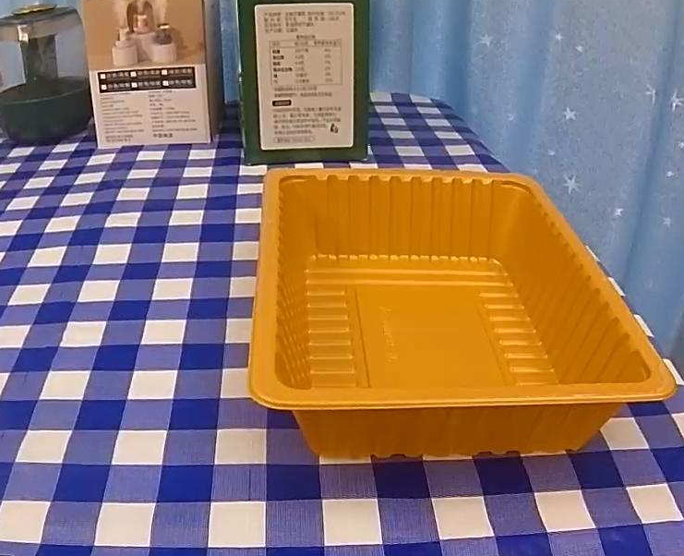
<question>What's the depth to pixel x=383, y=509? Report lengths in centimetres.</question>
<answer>32.5 centimetres</answer>
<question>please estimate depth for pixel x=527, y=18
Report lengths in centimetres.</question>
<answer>90.3 centimetres</answer>
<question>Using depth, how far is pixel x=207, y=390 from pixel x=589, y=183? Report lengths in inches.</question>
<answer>31.3 inches</answer>
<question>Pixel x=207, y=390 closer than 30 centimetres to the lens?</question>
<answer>no</answer>
